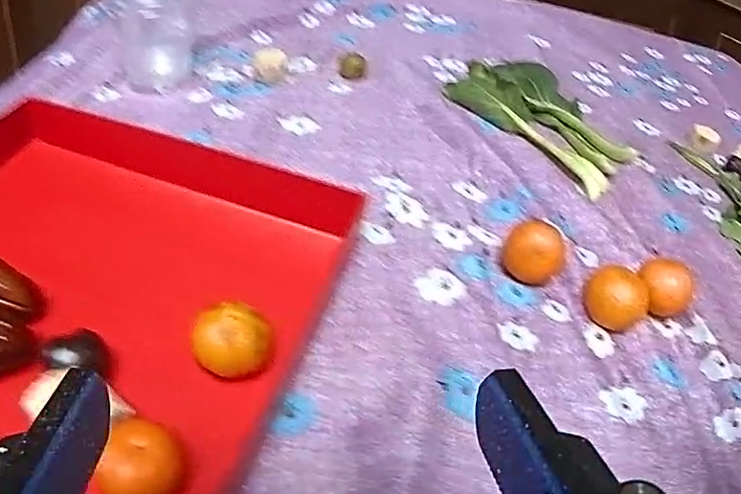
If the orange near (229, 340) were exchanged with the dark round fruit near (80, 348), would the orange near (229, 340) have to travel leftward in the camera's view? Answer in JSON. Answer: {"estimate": "yes"}
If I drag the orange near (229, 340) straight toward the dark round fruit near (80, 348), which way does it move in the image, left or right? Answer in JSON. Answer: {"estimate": "left"}
